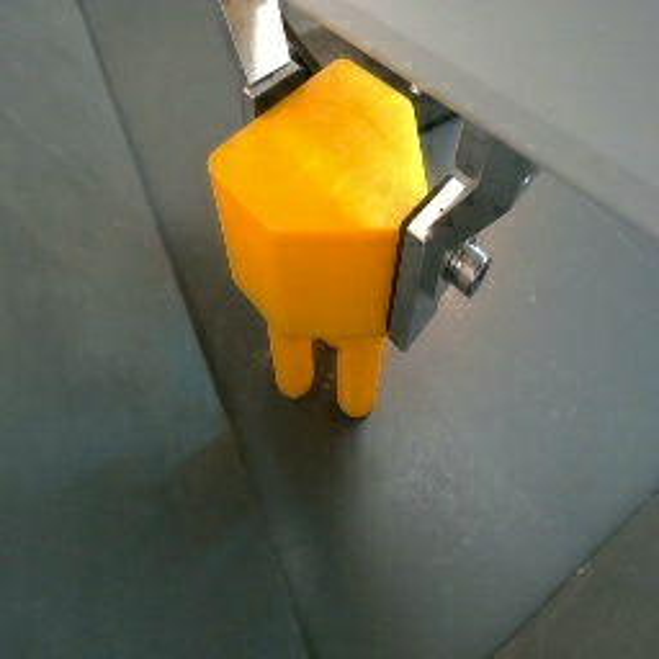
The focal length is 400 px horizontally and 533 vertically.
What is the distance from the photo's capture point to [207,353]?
0.21 meters

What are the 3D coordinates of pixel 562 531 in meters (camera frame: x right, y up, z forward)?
(0.105, -0.067, 0.174)

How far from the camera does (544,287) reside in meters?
0.23

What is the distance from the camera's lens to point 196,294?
0.23 meters

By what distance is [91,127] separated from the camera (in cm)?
24.3

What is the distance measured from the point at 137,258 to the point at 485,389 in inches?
7.20

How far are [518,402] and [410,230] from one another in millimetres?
129

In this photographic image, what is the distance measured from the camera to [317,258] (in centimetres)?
11.9

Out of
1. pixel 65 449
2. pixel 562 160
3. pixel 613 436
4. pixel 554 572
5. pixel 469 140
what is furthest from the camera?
pixel 613 436

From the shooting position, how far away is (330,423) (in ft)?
0.64

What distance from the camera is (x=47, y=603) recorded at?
104 mm

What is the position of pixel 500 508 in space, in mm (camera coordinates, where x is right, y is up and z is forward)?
(80, -60, 178)

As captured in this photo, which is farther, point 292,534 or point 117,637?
point 292,534

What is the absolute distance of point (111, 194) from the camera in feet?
0.72

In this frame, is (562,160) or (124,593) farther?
(124,593)

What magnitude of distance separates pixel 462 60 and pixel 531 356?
0.17m

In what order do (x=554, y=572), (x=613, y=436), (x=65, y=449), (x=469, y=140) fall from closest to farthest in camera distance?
1. (x=469, y=140)
2. (x=65, y=449)
3. (x=554, y=572)
4. (x=613, y=436)

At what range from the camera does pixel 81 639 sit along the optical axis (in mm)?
104

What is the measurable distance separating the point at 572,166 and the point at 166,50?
348 millimetres

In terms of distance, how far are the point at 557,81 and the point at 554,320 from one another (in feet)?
0.61

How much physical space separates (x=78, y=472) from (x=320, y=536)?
9.6cm

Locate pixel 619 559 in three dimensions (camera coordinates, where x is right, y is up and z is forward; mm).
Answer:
(117, -69, 157)

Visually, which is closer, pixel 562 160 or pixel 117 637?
pixel 562 160
